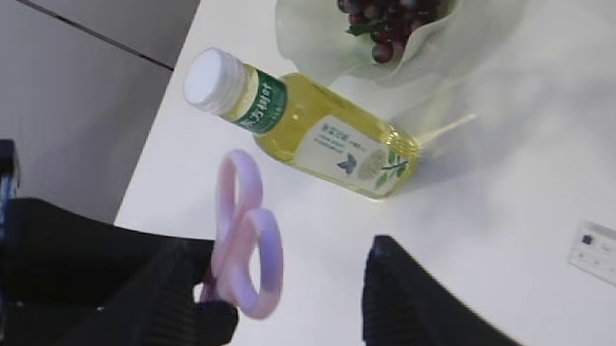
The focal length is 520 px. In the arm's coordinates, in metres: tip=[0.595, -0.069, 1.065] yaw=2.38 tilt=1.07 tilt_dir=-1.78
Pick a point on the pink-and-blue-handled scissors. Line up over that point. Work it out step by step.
Pink-and-blue-handled scissors: at (246, 226)
Spot straight below the gripper: (593, 320)
Gap right in the image: about -0.031 m
Gap up in the image: about 0.016 m
Image right, in the arm's axes = (cos(yaw), sin(yaw)) = (cos(2.38), sin(2.38)) = (-0.724, 0.690)
Image up, in the arm's axes = (-sin(yaw), cos(yaw)) = (-0.690, -0.724)
Move = gap right * image right + gap up * image up = -0.031 * (-0.724, 0.690) + 0.016 * (-0.690, -0.724) = (0.011, -0.033) m
New position = tip + move = (0.595, -0.069) + (0.011, -0.033) = (0.606, -0.102) m
Length of the move = sqrt(0.011^2 + (-0.033)^2) = 0.035 m
Lined up to begin with (within 0.02 m)? 0.035 >= 0.02, so no
